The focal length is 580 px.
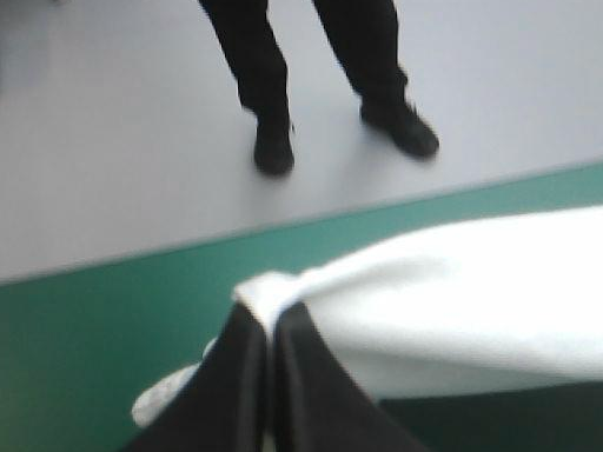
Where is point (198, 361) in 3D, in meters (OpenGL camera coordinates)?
(-0.078, -0.102, -0.442)

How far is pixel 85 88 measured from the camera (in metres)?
1.891

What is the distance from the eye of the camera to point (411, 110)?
1.532 metres

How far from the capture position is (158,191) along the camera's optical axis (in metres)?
1.589

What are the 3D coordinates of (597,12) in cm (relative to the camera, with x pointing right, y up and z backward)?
(95.6, 69.5, -192.3)

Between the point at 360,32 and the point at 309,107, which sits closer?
the point at 360,32

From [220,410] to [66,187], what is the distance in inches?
66.29

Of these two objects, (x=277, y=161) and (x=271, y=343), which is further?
(x=277, y=161)

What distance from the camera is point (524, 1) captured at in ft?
6.486

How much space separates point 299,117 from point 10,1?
1.388 meters

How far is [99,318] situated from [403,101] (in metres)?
1.192

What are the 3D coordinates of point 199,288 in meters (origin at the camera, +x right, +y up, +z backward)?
(-0.084, -0.052, -0.482)

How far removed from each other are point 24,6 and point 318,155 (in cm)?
144.8

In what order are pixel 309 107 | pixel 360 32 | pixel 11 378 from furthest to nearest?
pixel 309 107 > pixel 360 32 > pixel 11 378

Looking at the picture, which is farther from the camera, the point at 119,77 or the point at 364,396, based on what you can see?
the point at 119,77

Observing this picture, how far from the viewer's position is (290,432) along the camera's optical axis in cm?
7.9

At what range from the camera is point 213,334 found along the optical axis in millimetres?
456

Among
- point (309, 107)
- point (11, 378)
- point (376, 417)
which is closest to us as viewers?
point (376, 417)

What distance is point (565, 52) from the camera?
1.808m

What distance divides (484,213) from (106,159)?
1392 millimetres

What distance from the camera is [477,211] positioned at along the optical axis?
0.516 metres

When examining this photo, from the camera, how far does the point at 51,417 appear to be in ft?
1.376

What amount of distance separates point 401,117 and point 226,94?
59.6 cm
